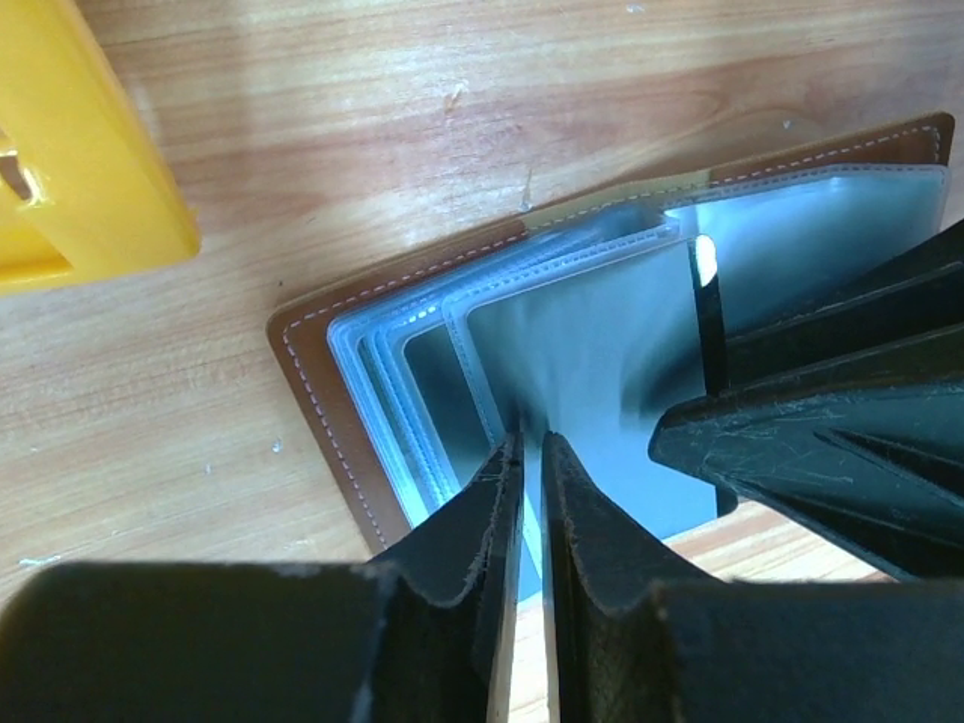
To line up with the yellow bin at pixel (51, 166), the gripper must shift left.
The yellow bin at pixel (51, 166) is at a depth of 6.5 cm.
